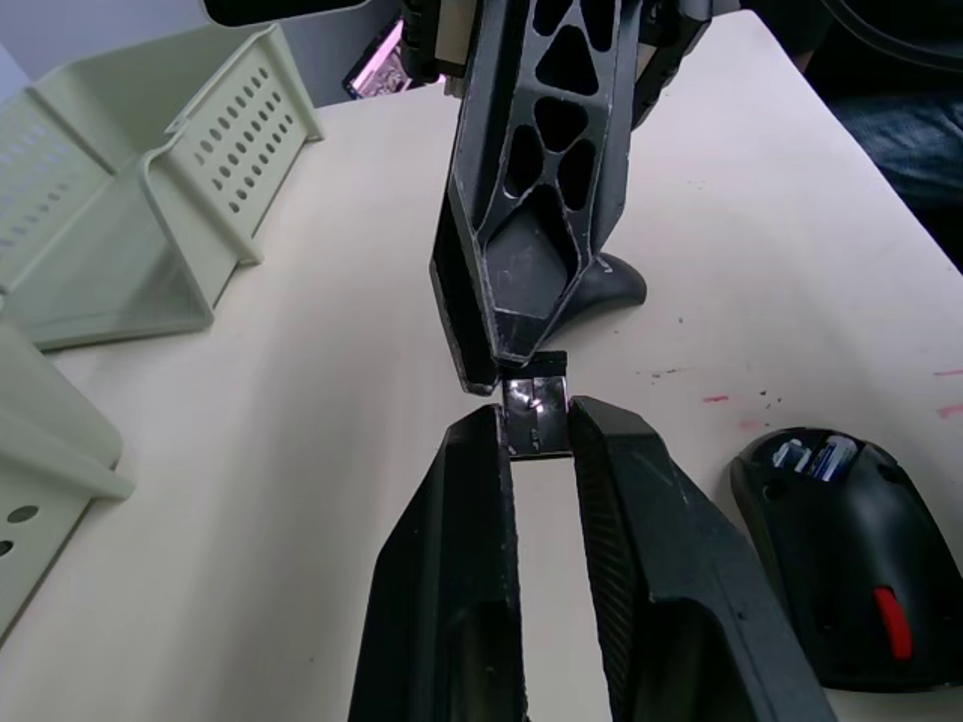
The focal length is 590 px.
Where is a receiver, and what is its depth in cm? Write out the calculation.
Pixel: (537, 409)
Edges: (534, 359), (538, 457)
Apparent span = √((538 − 534)² + (457 − 359)²) = 98 px
Physical span ≈ 1.6 cm
Distance = focal length × physical span / apparent span = 590 × 1.6 / 98 = 9.6 cm
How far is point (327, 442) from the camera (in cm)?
31.9
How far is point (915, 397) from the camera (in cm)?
25.6
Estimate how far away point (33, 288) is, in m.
0.513
